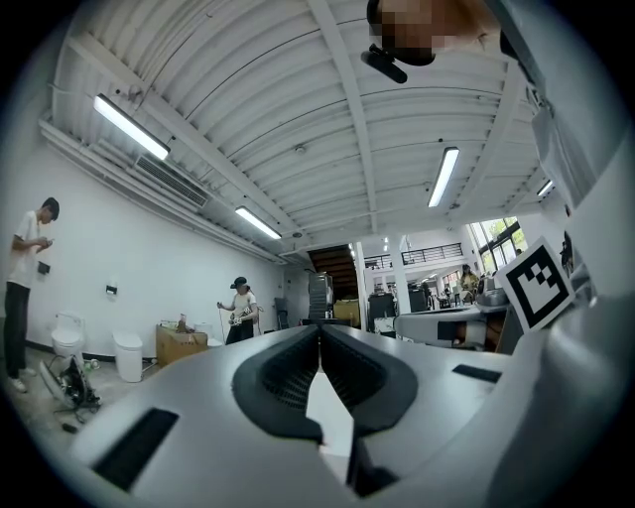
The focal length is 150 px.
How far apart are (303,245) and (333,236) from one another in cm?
95.9

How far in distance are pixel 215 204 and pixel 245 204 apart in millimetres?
604

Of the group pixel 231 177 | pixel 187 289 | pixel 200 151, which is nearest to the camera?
pixel 200 151

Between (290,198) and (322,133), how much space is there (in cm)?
128.1

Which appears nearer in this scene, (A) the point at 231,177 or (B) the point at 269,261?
(A) the point at 231,177

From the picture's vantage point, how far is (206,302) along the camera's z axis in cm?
255.7

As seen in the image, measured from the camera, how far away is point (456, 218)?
284.1 centimetres

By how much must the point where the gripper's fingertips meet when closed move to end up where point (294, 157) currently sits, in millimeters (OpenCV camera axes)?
(-324, -1310, 1641)

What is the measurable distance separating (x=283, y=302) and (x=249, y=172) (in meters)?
4.076

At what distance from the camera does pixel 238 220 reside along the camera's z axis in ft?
9.960

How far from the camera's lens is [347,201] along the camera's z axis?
2.673 meters

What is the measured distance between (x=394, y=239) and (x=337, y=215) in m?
1.465

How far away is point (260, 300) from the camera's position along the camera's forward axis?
4.044 meters

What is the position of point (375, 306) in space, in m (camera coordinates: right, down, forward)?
(1.322, 1.229, 3.238)

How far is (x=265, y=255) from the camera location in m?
4.037

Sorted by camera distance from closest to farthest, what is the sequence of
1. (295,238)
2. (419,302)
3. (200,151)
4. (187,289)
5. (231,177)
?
(200,151), (231,177), (187,289), (419,302), (295,238)

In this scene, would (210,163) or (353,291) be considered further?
(353,291)

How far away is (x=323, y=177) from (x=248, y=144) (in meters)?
1.132

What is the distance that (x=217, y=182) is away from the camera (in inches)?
77.58

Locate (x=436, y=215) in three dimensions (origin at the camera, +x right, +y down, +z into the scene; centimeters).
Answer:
(283.6, -90.3, 301.7)

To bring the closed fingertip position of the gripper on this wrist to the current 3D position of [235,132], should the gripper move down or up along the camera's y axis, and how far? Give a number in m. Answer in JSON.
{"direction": "up", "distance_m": 1.449}

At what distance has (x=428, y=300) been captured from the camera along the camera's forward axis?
3007mm

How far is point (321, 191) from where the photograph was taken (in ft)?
7.903

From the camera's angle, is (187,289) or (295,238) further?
(295,238)

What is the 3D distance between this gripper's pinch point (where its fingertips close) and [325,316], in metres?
3.379

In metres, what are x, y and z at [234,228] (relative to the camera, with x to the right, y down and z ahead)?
(-2.036, -0.596, 3.343)

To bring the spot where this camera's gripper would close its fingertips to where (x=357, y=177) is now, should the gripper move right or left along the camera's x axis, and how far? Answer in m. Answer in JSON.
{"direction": "right", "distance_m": 0.592}
